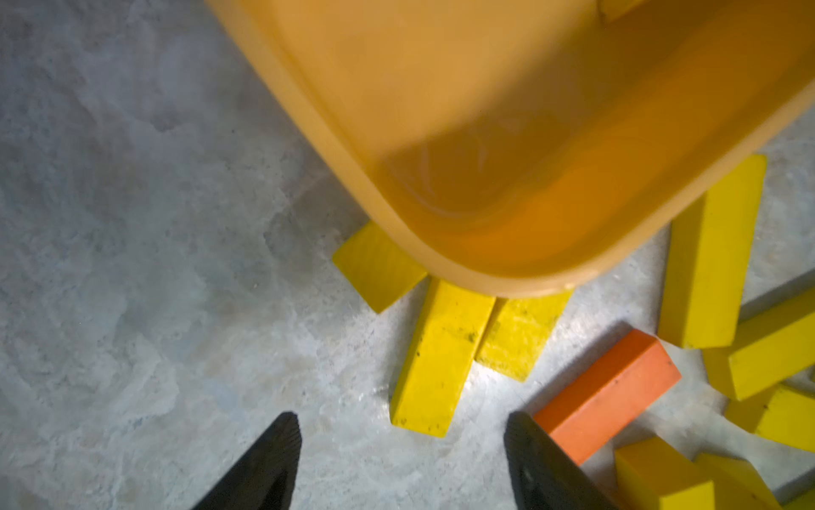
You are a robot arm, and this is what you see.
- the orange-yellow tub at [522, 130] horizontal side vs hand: right
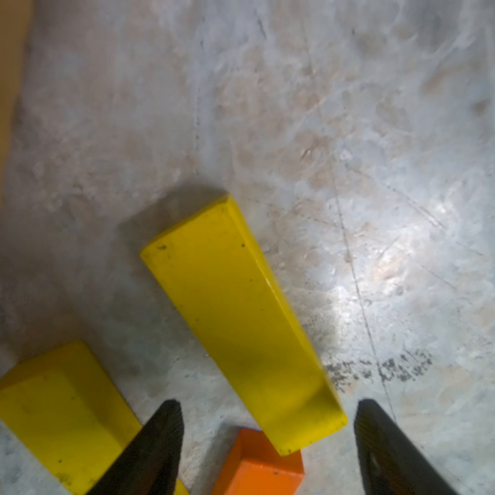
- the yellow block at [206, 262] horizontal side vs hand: left
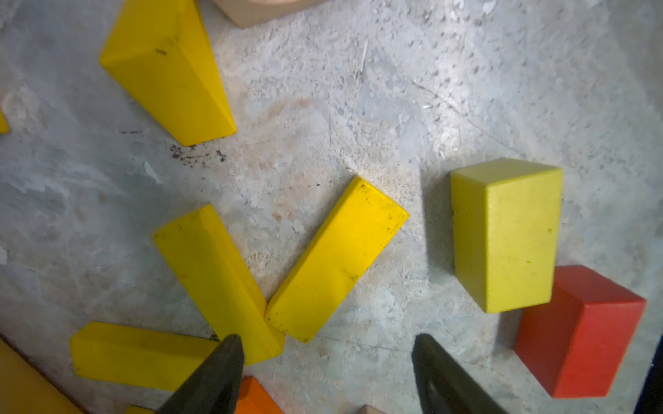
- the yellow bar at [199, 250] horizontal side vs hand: left
